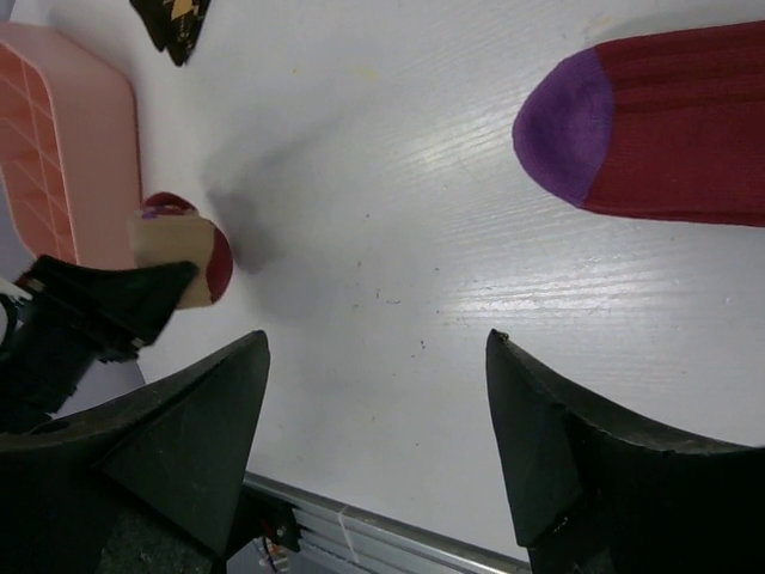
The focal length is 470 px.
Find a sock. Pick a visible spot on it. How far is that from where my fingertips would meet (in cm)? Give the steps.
Where the fingertips would meet: pixel (375, 342), depth ≈ 14.9 cm
Sock: pixel (643, 126), depth ≈ 20.2 cm
Forward = object depth - fingertip depth = 20.2 - 14.9 = 5.3 cm
Right of the fingertips ≈ 11.5 cm
Down from the fingertips ≈ -8.7 cm
Straight-line distance = √(forward² + right² + down²) = √(5.3² + 11.5² + (-8.7)²) = 15.4 cm
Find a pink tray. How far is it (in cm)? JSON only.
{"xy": [67, 107], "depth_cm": 45.2}
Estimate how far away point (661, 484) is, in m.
0.050
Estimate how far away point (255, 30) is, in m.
0.356
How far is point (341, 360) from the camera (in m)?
0.421
